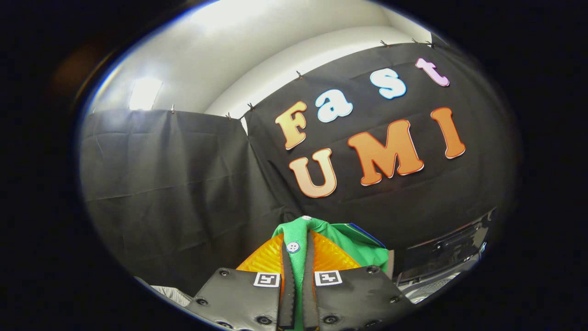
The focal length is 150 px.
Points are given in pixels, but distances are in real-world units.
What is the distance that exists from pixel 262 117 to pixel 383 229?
134.1cm

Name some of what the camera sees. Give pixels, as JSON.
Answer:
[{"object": "washing machine", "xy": [441, 257]}, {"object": "green garment", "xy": [353, 246]}]

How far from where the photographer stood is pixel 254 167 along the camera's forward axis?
1098mm

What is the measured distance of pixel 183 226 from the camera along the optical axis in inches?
19.18

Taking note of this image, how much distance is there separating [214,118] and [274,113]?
1.574 feet

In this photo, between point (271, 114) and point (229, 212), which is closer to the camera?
point (229, 212)

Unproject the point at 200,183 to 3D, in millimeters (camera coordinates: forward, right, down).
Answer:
(675, -537, 99)

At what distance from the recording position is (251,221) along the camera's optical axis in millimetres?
866

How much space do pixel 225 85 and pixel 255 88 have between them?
759 mm

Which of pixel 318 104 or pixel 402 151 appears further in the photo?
pixel 318 104

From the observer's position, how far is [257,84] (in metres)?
1.342

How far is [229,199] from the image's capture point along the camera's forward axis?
32.08 inches

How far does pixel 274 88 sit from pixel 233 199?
1.145 m

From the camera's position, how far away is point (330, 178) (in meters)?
0.909

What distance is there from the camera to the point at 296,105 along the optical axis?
3.288 ft

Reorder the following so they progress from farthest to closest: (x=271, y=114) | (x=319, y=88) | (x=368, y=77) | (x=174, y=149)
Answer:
(x=271, y=114)
(x=319, y=88)
(x=368, y=77)
(x=174, y=149)

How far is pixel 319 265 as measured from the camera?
0.079 meters

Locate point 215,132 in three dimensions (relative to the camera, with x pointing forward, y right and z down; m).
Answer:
(0.891, -0.581, -0.287)
